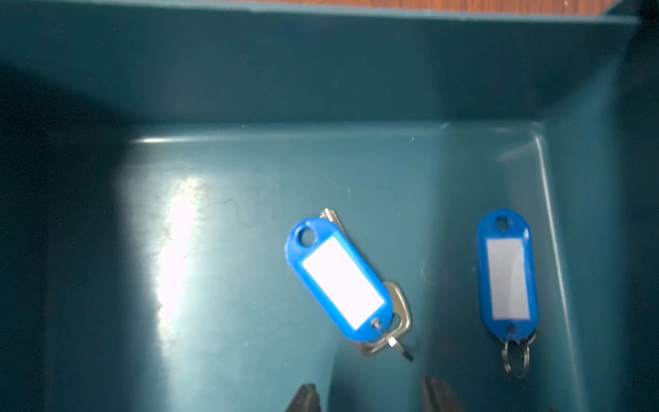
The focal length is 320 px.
Query: What is the distance between the spot at [82, 331] and the spot at [564, 58], measured point to point? (in m) Digits only.
Result: 0.172
Query: Work out how far the spot at [564, 58] is from the camera's viewpoint. (in m) Digits only.
Result: 0.095
Query: If I'm looking through this camera, how far away is the spot at [49, 266]? (in m) Digits only.
Result: 0.109
Query: Please determine how far apart the spot at [510, 76] and the spot at [306, 88] are. (in m) Digits only.
Result: 0.067
Query: How distant is the spot at [49, 266] from the spot at [394, 283]? (in m) Digits only.
Result: 0.116
Query: From this vantage point, how far off is the spot at [306, 88]? (in m) Digits only.
Result: 0.103
